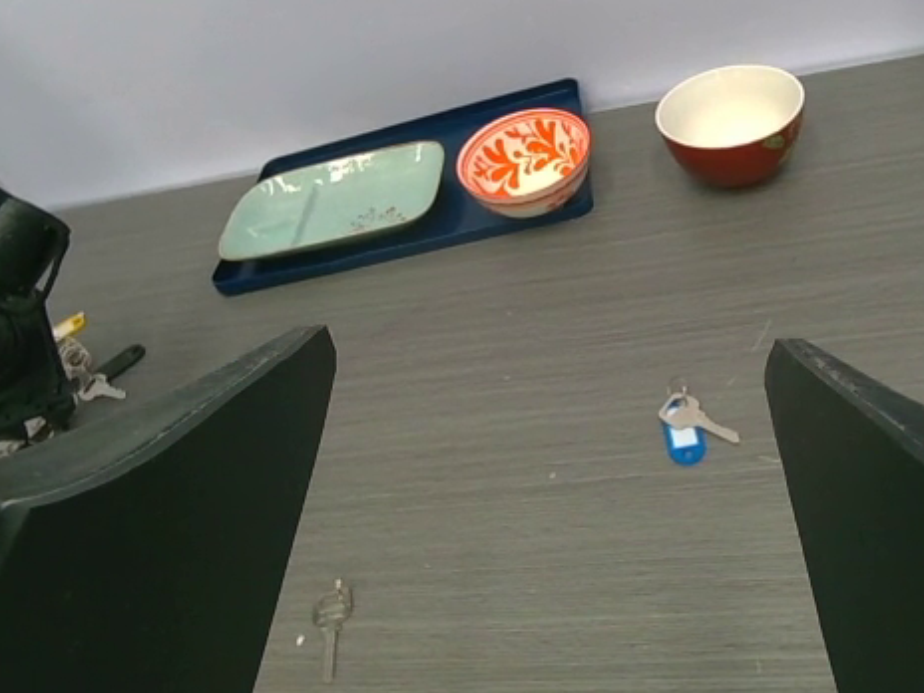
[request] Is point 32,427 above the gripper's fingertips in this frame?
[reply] no
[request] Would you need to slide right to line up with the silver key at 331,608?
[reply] no
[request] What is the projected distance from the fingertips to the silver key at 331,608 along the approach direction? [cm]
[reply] approximately 5.1 centimetres
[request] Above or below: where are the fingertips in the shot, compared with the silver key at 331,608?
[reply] above
